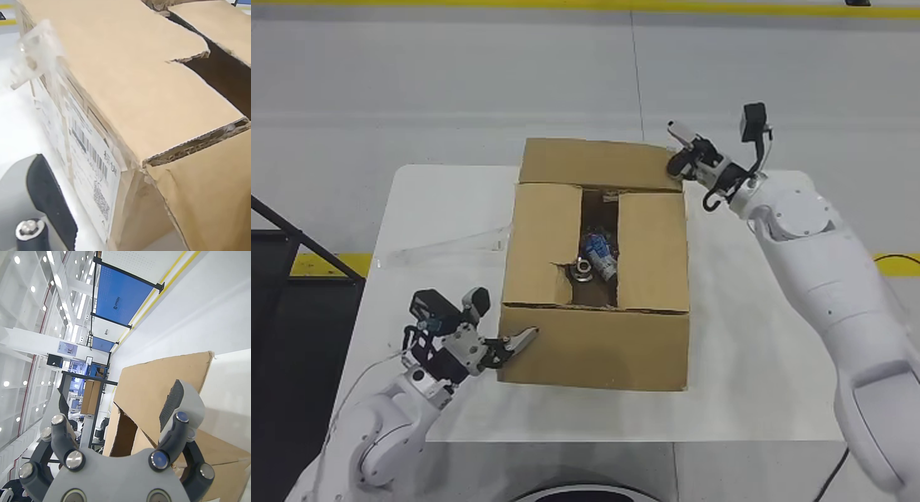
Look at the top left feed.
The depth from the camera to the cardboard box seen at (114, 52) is 18.7cm.
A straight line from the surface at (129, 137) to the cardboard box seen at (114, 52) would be 9.2cm long.
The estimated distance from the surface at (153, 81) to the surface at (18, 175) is 10.7cm.
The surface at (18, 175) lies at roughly 9.1cm from the camera.
